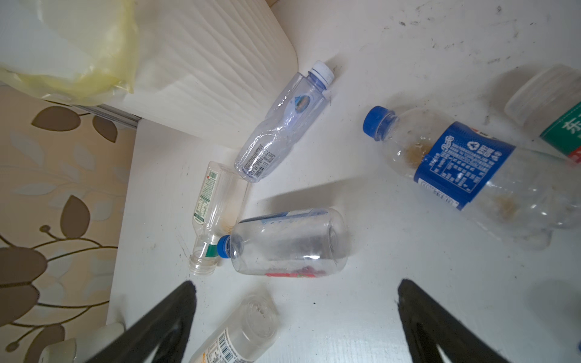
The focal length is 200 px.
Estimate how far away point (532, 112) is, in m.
0.151
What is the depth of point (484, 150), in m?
0.144
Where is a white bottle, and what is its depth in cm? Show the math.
Location: (221, 198)
Opposite edges: (197, 274), (230, 167)
Size in the image = sqrt((230 - 197)^2 + (274 - 167)^2) = 112 px
Real size ≈ 16.4 cm
Depth = focal length * real size / size in the image = 200 * 16.4 / 112 = 29.3 cm
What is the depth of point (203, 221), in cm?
30.0
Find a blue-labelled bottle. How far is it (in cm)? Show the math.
Location: (297, 107)
Opposite edges: (242, 176), (328, 67)
Size in the image = sqrt((328 - 242)^2 + (176 - 67)^2) = 139 px
Real size ≈ 18.0 cm
Depth = focal length * real size / size in the image = 200 * 18.0 / 139 = 25.9 cm
